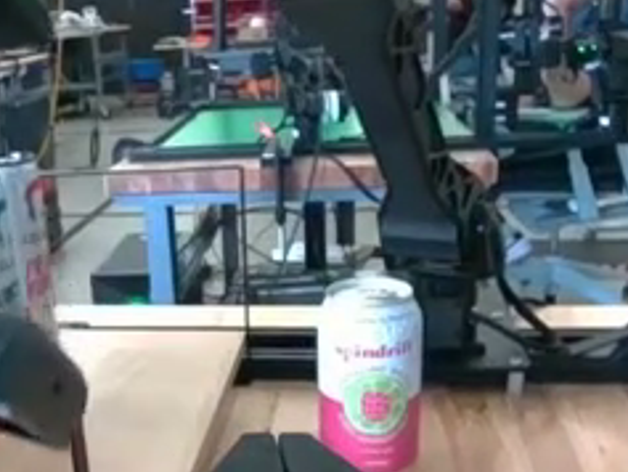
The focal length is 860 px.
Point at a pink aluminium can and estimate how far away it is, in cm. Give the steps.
Pixel: (369, 308)
Endpoints: (319, 377), (419, 377)
Size in pixels = 419 - 319 = 100 px
Actual size ≈ 6.3 cm
Distance from the camera = focal length * actual size / size in pixels = 860 * 6.3 / 100 = 54.2 cm
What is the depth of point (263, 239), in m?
2.17
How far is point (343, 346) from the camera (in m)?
0.53
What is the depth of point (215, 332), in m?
0.71
